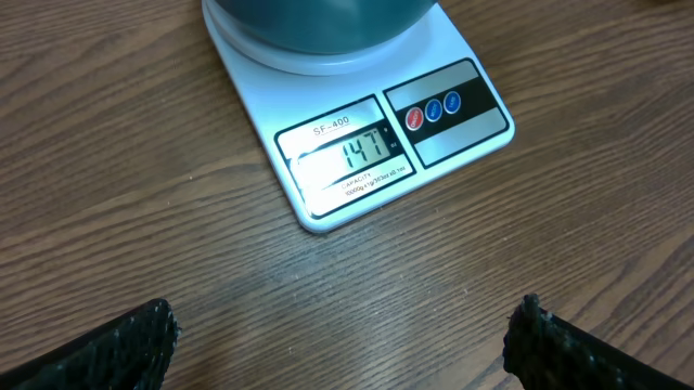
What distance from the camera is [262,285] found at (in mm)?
196

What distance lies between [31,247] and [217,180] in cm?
10.4

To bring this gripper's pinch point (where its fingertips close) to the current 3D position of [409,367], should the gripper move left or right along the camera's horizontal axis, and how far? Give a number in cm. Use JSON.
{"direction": "right", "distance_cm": 3.4}

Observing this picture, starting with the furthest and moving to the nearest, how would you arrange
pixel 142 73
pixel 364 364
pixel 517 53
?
pixel 517 53, pixel 142 73, pixel 364 364

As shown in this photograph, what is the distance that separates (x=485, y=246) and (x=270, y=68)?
17.1 cm

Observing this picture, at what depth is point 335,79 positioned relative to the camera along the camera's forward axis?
21.6 cm

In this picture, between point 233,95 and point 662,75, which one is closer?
point 233,95

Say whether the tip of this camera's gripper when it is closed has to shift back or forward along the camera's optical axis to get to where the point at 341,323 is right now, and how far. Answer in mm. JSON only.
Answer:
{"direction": "forward", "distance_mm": 98}

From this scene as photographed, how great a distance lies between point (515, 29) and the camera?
274mm

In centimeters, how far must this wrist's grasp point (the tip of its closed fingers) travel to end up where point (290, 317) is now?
10.6

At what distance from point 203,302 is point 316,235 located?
7.1cm

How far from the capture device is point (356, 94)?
21.5 cm

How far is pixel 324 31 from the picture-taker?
0.564 ft

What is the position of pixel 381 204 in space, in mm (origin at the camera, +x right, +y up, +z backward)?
(19, -5, -204)

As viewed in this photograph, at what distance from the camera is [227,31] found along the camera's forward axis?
8.20 inches

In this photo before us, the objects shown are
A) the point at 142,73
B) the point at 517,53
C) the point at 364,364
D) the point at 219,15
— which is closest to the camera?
the point at 364,364

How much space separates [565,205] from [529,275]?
0.184 ft

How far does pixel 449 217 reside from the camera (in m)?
0.22

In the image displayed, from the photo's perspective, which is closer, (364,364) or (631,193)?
(364,364)

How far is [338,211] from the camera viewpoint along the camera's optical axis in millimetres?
197

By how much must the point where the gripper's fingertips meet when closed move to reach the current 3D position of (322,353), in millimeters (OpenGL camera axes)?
(-13, -51, -92)

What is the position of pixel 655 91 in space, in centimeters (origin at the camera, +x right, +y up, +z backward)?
(23.5, 8.0, -26.7)

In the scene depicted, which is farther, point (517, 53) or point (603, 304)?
point (517, 53)

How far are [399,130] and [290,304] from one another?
0.394ft

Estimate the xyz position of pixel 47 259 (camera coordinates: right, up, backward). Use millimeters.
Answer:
(-164, -34, -190)

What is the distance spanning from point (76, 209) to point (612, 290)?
1.055ft

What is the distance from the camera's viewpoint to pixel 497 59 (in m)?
0.26
